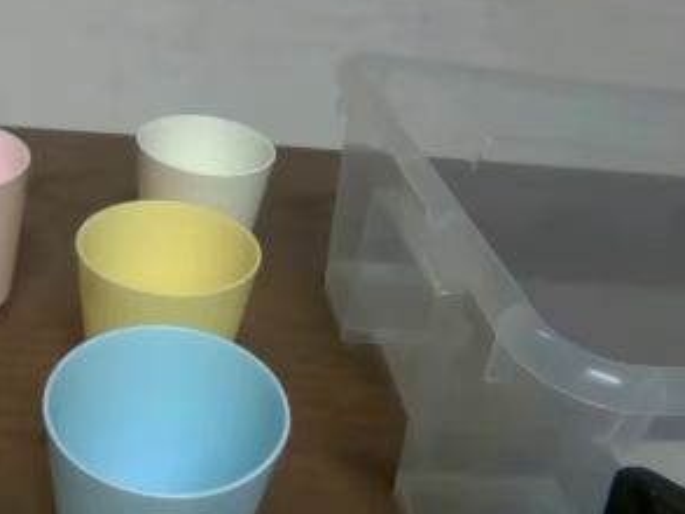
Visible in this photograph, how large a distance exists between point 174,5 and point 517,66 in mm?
284

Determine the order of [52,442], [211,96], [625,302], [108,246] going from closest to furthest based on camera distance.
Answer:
1. [52,442]
2. [108,246]
3. [625,302]
4. [211,96]

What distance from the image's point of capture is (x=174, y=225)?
1.112 feet

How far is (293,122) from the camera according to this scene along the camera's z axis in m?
0.622

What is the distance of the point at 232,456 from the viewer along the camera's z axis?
26.8 centimetres

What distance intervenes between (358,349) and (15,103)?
1.102ft

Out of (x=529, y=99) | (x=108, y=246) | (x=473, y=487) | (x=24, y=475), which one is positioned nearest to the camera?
(x=473, y=487)

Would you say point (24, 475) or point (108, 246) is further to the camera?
point (108, 246)

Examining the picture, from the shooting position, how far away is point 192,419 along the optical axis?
27.3 centimetres

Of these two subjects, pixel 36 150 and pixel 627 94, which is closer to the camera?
pixel 627 94

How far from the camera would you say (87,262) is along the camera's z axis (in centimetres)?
28.9

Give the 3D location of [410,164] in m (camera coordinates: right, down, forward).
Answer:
(0.024, -0.035, 0.296)

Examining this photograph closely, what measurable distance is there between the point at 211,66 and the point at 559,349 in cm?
43.8

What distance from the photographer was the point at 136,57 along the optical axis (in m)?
0.557

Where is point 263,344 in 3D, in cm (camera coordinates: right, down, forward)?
(-4.4, 4.7, 40.3)

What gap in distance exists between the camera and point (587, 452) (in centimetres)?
21.9

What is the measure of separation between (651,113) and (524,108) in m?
0.079

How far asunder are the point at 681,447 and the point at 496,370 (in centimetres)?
5.5

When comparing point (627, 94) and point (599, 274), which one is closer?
point (627, 94)

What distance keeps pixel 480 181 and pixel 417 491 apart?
0.219 m

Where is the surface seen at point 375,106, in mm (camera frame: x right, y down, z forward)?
(13, -68, 345)

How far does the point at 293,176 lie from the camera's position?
59.2 centimetres

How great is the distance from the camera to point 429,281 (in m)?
0.267
